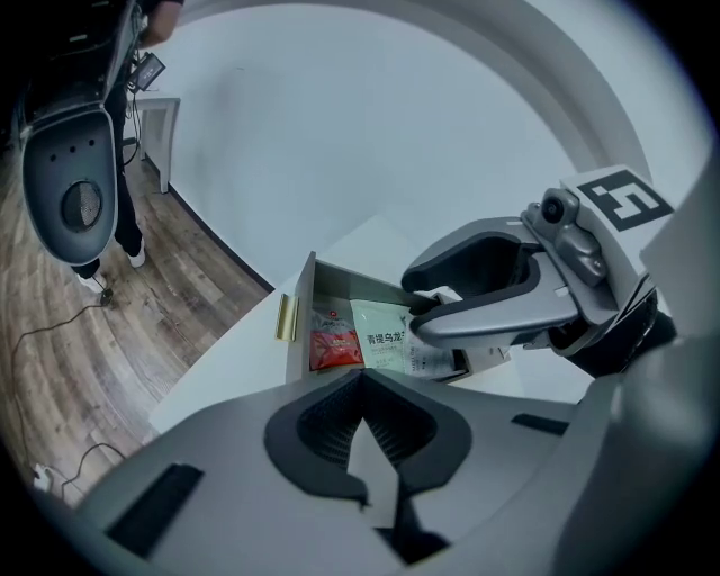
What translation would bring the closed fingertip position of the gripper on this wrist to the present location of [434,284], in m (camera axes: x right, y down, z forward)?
(0.051, -0.056, 0.019)

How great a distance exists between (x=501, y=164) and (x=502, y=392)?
0.627 meters

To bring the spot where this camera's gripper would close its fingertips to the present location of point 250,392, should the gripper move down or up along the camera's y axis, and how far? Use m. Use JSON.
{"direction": "down", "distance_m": 0.027}

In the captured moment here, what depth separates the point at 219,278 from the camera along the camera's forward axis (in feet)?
2.773

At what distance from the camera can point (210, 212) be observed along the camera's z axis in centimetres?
80.2

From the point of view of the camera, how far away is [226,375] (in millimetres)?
102

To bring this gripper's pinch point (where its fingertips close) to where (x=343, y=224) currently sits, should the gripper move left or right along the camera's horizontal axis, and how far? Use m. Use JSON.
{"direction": "left", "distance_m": 0.070}

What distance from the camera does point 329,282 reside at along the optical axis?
18.2cm

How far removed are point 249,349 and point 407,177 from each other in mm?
551

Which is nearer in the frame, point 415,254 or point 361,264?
point 361,264

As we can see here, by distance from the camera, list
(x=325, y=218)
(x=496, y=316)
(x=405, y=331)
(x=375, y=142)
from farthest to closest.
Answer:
(x=325, y=218) > (x=375, y=142) > (x=405, y=331) > (x=496, y=316)

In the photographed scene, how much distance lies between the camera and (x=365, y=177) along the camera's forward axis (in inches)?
19.00

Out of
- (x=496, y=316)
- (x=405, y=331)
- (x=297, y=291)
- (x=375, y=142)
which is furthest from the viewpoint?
(x=375, y=142)

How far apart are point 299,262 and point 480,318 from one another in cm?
77.8

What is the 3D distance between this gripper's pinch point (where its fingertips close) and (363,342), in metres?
0.074

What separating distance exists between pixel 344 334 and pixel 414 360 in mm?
95

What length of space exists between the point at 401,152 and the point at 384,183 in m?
0.107

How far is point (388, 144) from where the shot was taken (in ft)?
1.340

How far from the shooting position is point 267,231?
729mm

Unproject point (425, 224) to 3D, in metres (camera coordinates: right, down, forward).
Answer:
(0.207, -0.201, 0.502)

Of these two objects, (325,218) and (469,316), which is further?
(325,218)

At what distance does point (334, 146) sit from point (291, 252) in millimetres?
474

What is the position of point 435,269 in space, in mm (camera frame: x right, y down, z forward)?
(57, -14, 122)

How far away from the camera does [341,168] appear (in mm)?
487

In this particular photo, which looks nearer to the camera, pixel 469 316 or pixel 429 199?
pixel 469 316

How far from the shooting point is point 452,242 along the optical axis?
0.127 meters

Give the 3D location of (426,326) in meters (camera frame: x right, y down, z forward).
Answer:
(0.039, 0.023, 0.095)
